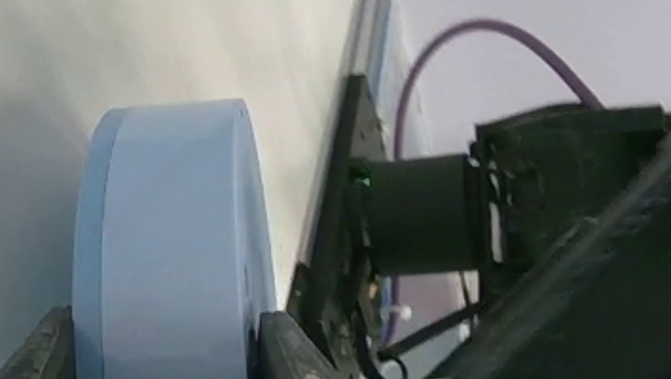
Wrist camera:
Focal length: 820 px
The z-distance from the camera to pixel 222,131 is 15 cm.
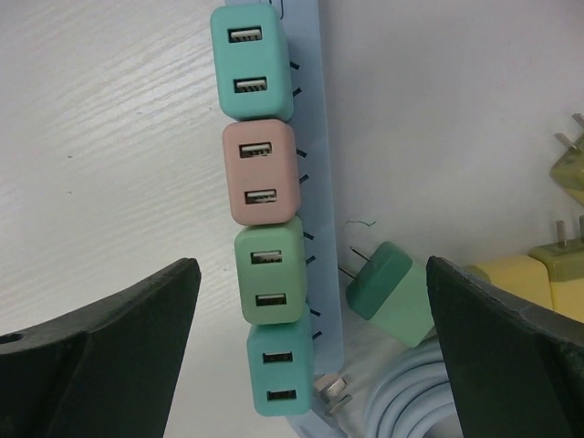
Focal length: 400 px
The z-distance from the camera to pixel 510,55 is 21 cm.
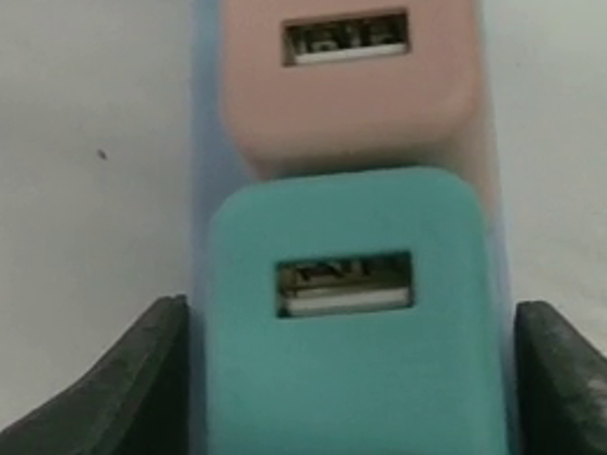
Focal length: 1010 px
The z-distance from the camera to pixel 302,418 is 9 cm.
